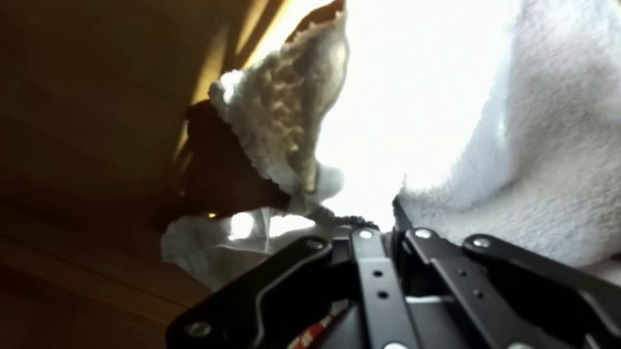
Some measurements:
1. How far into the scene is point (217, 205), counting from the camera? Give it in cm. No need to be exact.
22
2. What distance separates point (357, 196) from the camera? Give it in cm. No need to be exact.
14
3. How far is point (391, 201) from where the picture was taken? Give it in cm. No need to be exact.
14
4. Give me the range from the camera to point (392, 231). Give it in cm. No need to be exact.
14
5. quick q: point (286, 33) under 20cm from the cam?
Yep.
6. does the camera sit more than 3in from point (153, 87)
Yep.
